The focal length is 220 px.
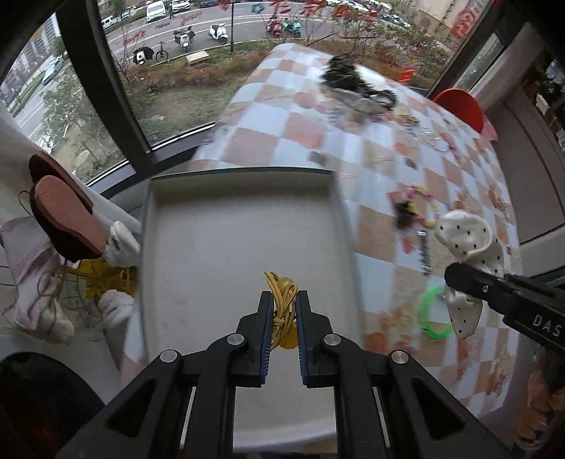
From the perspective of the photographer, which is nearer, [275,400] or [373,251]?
[275,400]

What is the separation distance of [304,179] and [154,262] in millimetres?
192

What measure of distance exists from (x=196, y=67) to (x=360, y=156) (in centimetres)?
206.3

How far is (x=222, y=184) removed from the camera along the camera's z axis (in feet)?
0.764

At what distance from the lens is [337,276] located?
237 mm

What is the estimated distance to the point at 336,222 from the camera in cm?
24.9

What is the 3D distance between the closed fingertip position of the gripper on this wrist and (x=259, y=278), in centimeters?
9.5

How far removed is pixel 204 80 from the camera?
1.349 metres

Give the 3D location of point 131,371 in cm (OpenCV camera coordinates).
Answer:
(-18.0, 15.4, 17.4)

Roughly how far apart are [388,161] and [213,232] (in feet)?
0.946

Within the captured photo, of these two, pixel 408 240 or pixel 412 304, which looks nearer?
pixel 412 304

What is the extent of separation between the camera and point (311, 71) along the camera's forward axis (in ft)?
1.182

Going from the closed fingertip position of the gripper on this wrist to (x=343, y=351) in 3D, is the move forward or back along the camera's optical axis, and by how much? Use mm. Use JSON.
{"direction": "back", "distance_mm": 61}

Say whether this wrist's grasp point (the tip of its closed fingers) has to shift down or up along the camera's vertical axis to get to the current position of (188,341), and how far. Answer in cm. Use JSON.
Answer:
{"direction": "down", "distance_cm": 6.8}

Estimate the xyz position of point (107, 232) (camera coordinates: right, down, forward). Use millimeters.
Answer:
(-570, -29, 531)

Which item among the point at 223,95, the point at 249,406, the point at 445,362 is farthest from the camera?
the point at 223,95

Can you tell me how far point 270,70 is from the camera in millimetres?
339

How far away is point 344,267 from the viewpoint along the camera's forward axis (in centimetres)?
23.5

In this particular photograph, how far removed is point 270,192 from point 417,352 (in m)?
0.286

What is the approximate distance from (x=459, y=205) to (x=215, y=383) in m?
0.453

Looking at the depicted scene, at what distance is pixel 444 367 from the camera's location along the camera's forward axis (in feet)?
0.728

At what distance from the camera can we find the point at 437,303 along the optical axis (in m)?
0.250

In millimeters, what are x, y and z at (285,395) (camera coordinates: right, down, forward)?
(0, 164, 190)

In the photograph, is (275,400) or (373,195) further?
(373,195)

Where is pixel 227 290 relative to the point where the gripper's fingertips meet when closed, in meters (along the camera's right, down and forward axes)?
(-0.058, 0.015, 0.083)

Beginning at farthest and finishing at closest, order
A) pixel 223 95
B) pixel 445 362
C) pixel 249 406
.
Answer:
pixel 223 95 → pixel 445 362 → pixel 249 406

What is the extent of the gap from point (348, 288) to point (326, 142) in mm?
212
